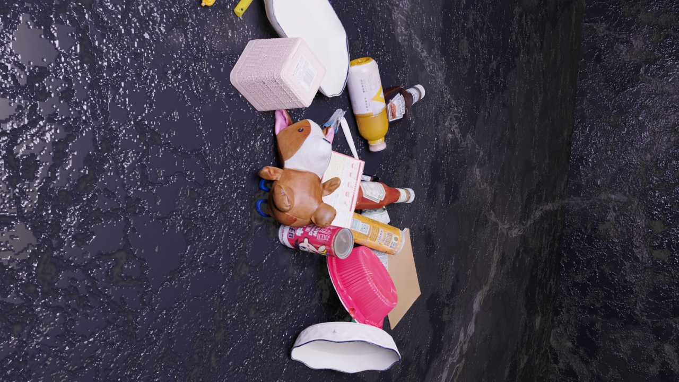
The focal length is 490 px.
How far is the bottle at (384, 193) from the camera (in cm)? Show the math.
Opposite edges: (357, 195), (414, 195)
Real size ≈ 12.4 cm
Size in pixels = 414 - 357 = 57 px
Depth = focal length * real size / size in pixels = 490 * 12.4 / 57 = 106.6 cm
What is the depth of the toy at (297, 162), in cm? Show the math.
Opposite edges: (286, 113), (286, 225)
Real size ≈ 19.0 cm
Size in pixels = 225 - 113 = 112 px
Depth = focal length * real size / size in pixels = 490 * 19.0 / 112 = 83.1 cm
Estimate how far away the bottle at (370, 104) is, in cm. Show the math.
Opposite edges: (358, 58), (377, 151)
Real size ≈ 19.5 cm
Size in pixels = sqrt((377 - 358)^2 + (151 - 58)^2) = 95 px
Depth = focal length * real size / size in pixels = 490 * 19.5 / 95 = 100.6 cm
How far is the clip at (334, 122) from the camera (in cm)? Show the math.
Opposite edges: (345, 111), (334, 132)
Real size ≈ 4.6 cm
Size in pixels = sqrt((345 - 334)^2 + (132 - 111)^2) = 24 px
Depth = focal length * real size / size in pixels = 490 * 4.6 / 24 = 93.9 cm
